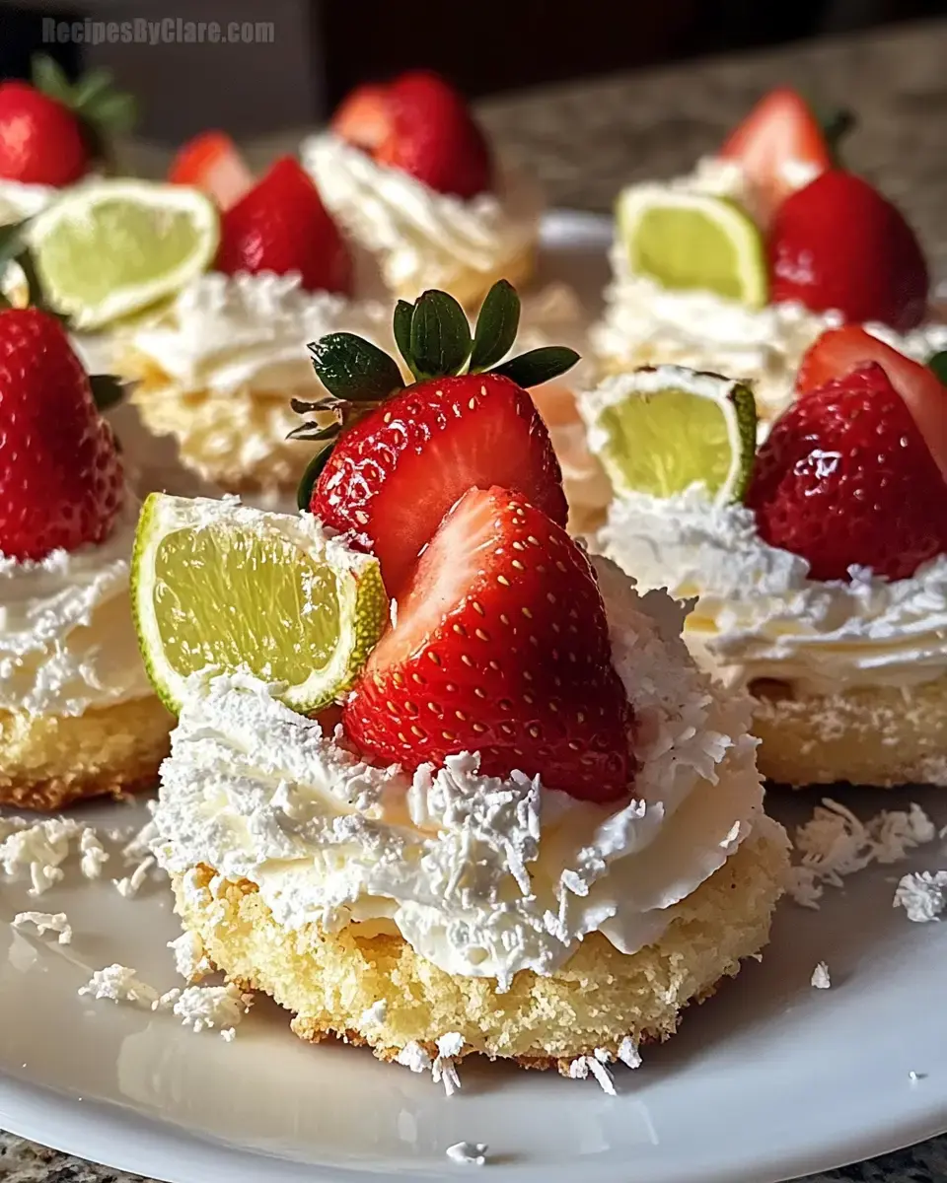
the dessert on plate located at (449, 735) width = 0.066 m
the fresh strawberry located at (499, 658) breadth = 0.033 m
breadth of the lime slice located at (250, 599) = 0.031 m
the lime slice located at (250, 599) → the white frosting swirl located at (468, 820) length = 0.042 m
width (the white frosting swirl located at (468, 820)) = 0.069 m
